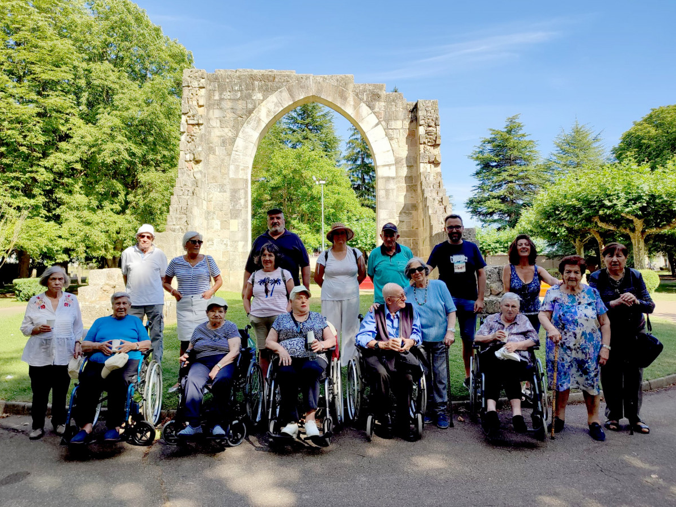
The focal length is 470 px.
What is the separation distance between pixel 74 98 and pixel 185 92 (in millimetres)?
8383

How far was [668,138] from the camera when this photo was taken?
28.0 meters

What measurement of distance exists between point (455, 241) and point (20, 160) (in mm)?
19172

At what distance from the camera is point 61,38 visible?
2027 cm

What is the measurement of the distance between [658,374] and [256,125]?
12.2 meters

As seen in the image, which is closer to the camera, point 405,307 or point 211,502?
point 211,502

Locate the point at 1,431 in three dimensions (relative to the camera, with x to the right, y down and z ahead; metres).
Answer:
(-3.12, 1.66, 4.41)

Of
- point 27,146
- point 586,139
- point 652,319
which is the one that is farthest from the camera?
point 586,139

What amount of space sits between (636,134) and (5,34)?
34303 millimetres

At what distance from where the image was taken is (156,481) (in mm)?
3373

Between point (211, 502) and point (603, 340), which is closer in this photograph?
point (211, 502)

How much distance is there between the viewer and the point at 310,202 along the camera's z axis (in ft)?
108

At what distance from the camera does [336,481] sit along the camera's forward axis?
132 inches

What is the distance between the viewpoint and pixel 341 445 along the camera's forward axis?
399 cm

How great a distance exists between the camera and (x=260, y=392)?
14.9 feet

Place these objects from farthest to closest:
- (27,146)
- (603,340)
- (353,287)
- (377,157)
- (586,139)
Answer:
(586,139) > (27,146) > (377,157) > (353,287) > (603,340)

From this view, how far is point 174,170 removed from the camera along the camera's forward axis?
74.3 feet

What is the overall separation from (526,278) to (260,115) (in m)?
11.6

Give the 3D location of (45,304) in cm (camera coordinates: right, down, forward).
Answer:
(-272, 47, 442)

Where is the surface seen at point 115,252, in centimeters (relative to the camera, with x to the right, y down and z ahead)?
(-952, -6, 2036)

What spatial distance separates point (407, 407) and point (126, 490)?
2.26m

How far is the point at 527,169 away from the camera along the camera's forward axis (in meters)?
43.0

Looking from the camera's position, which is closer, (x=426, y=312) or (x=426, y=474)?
(x=426, y=474)
